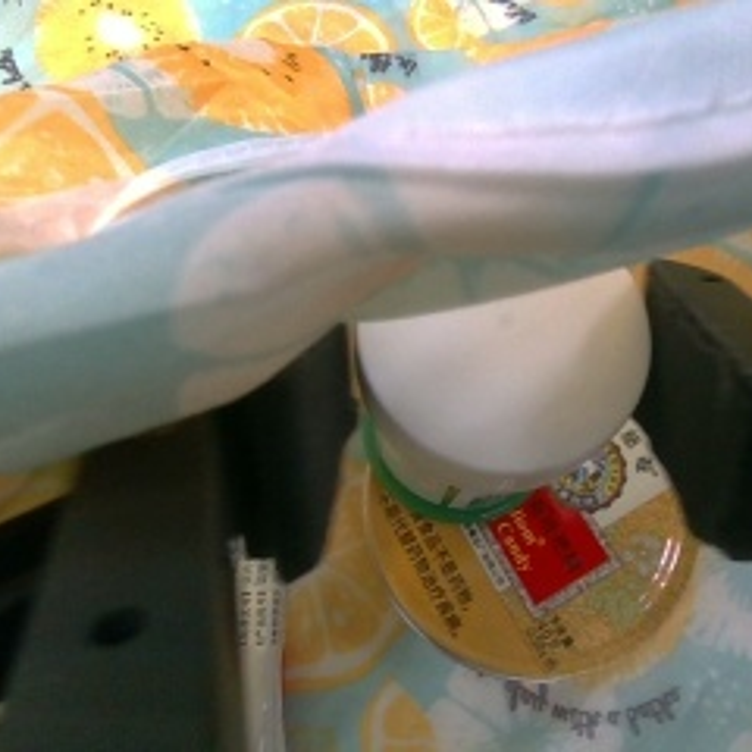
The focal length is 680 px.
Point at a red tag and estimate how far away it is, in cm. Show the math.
Pixel: (546, 540)
Opposite edges: (524, 503), (576, 585)
Span in the image = sqrt((576 - 524)^2 + (585 - 503)^2) = 97 px
Actual span ≈ 1.9 cm
Depth = focal length * actual span / span in the image = 680 * 1.9 / 97 = 13.3 cm
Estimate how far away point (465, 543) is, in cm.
13.6
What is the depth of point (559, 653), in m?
0.13
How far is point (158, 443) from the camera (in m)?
0.07
